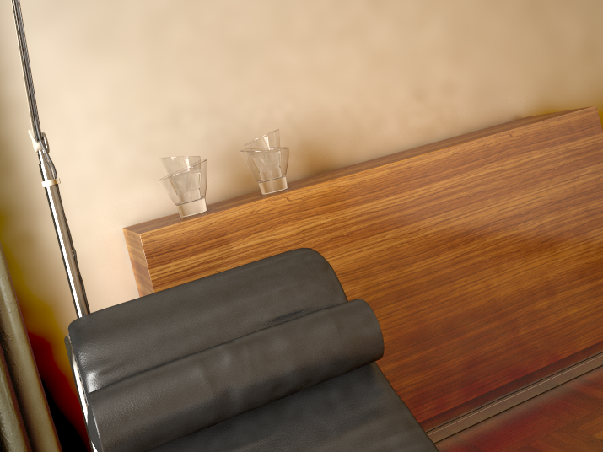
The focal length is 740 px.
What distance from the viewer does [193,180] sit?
225 centimetres

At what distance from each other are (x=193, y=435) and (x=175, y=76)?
1430 mm

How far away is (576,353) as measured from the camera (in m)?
2.66

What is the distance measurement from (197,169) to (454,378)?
3.48 ft

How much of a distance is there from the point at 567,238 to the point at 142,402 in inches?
68.5

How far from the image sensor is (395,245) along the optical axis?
2.38 meters

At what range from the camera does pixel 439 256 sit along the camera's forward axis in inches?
95.7

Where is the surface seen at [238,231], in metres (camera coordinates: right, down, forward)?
(-0.18, 0.01, 2.20)

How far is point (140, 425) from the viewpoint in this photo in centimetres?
137

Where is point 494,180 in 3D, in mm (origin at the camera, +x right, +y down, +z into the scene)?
(654, -153, 2493)

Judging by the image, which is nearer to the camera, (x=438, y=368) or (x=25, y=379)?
(x=25, y=379)

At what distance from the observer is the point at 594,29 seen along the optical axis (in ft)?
10.4

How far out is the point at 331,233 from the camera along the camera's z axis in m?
2.30

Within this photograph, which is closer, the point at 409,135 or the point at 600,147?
the point at 600,147

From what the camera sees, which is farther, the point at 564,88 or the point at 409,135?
the point at 564,88

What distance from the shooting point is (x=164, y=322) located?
1572 millimetres

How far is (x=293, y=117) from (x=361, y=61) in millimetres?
355

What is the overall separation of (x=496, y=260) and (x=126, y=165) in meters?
1.28

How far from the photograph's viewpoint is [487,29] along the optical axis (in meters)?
2.97

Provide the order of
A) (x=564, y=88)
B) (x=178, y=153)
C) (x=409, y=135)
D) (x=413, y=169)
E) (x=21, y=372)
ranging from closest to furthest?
(x=21, y=372) → (x=413, y=169) → (x=178, y=153) → (x=409, y=135) → (x=564, y=88)

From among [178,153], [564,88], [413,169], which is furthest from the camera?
[564,88]

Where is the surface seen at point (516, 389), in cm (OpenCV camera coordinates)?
(73, 55, 258)

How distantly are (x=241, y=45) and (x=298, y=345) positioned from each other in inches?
57.8
